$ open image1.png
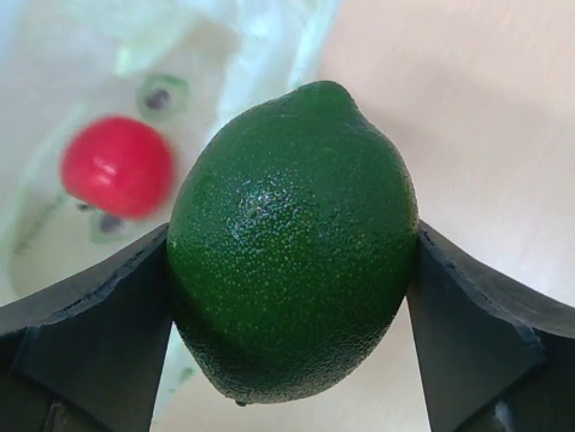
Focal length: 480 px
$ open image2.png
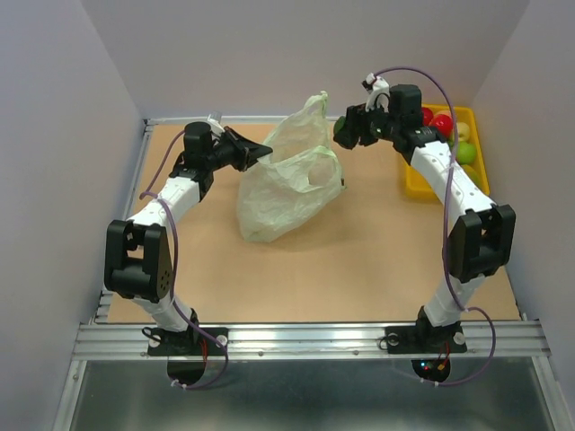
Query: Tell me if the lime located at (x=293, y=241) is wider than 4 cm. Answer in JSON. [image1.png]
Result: {"result": true}
